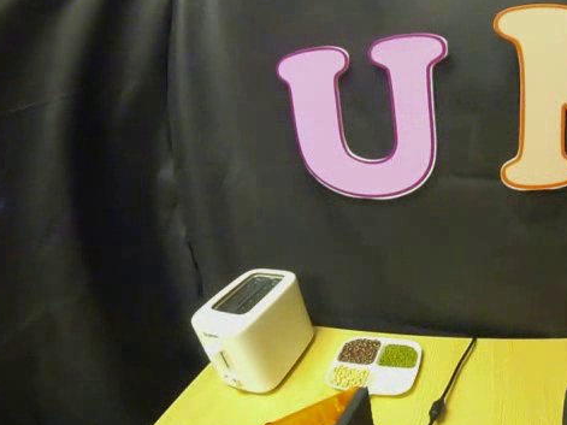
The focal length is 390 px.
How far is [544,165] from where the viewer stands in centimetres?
42.7

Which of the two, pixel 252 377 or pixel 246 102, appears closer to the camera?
pixel 252 377

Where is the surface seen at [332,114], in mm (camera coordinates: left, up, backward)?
(-69, 171, -586)

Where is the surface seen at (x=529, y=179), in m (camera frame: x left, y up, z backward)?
(-0.331, 0.055, -0.446)

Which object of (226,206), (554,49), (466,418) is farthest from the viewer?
(226,206)

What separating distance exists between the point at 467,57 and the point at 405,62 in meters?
0.089

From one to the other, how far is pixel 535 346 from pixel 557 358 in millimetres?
51

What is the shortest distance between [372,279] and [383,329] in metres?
0.126

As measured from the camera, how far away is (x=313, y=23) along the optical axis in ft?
1.836

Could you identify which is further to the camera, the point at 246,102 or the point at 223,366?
the point at 246,102

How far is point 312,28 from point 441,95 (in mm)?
251

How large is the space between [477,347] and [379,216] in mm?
309

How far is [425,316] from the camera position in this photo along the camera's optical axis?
627 mm

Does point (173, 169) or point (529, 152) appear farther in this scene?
point (173, 169)

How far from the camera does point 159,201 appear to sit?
831 mm

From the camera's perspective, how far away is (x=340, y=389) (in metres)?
0.553

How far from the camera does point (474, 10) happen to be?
41.5cm

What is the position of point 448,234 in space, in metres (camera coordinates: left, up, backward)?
(-0.251, -0.038, -0.547)

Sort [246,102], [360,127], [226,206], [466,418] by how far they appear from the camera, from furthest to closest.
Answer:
1. [226,206]
2. [246,102]
3. [360,127]
4. [466,418]

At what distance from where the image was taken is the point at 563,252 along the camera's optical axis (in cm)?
45.3

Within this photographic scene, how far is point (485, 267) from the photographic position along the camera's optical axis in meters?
0.533

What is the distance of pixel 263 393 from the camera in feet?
1.944

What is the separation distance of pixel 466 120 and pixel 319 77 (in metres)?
0.243
